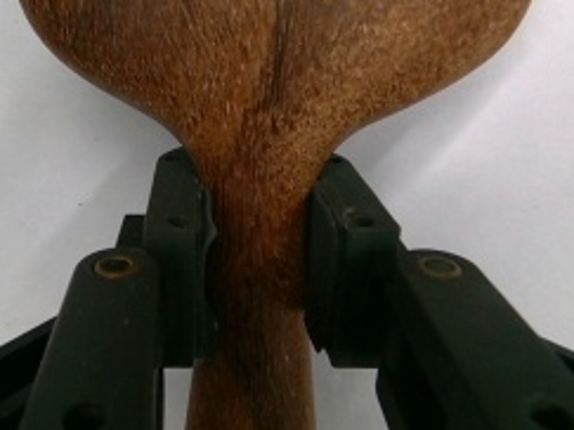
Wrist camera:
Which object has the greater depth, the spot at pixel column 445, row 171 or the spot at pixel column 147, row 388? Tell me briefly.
Probably the spot at pixel column 445, row 171.
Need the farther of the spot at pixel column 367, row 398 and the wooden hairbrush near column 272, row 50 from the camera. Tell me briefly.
Farther: the spot at pixel column 367, row 398
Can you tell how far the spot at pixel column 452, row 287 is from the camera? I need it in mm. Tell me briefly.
Maybe 71 millimetres.
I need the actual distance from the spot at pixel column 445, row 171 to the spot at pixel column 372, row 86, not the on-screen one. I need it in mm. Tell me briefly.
Roughly 50 millimetres in a straight line.
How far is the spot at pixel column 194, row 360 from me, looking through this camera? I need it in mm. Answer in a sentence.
It's roughly 85 millimetres from the lens.
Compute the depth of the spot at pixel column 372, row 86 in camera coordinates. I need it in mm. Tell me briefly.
Close to 69 millimetres.
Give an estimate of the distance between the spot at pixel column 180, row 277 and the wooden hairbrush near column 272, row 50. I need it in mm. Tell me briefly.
approx 33 millimetres
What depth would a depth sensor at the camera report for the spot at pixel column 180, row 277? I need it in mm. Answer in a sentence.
That's 71 millimetres.
